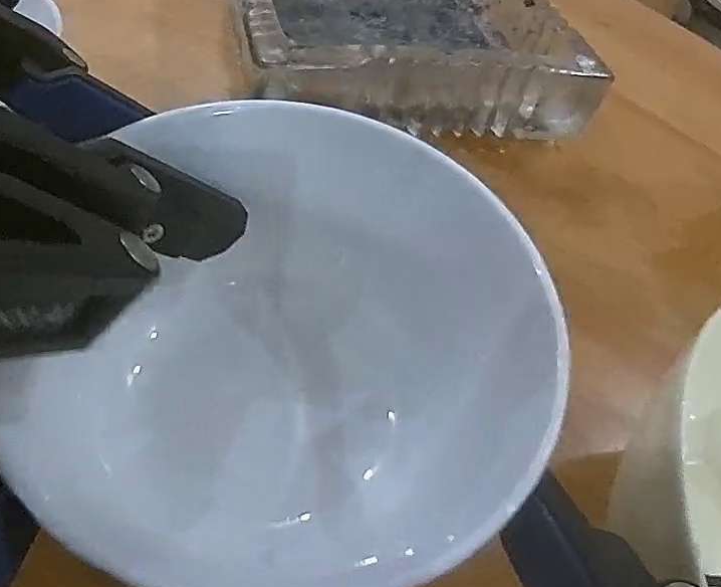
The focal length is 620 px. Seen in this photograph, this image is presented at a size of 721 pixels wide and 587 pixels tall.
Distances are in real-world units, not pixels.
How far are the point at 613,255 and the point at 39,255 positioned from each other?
0.712 feet

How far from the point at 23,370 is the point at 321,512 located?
7.1 centimetres

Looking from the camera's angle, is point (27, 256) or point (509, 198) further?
point (509, 198)

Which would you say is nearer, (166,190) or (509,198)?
(166,190)

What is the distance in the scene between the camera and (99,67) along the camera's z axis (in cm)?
25.1

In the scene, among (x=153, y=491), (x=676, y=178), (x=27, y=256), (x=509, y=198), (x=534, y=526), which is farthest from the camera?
(x=676, y=178)

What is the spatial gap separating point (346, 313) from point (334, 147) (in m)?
0.042

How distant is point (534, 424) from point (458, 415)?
26mm

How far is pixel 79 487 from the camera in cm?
10.0

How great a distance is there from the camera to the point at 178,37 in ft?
0.899

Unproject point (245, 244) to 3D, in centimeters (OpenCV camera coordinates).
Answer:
(-3.0, -1.3, 16.0)

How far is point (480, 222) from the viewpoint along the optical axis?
14.0 cm

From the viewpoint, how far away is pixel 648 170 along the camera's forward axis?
0.898 feet

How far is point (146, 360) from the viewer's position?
0.143 m

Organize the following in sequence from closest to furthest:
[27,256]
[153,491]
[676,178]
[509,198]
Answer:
[27,256]
[153,491]
[509,198]
[676,178]

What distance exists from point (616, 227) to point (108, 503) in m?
0.218

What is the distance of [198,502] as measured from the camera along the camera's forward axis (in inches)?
4.92

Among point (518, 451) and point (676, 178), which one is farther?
point (676, 178)

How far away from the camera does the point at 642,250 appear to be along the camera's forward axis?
23.8 centimetres

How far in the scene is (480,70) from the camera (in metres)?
0.221

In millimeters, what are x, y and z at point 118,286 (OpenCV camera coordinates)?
(-33, -1, 80)

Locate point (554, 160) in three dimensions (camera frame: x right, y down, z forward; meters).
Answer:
(0.087, -0.058, 0.262)
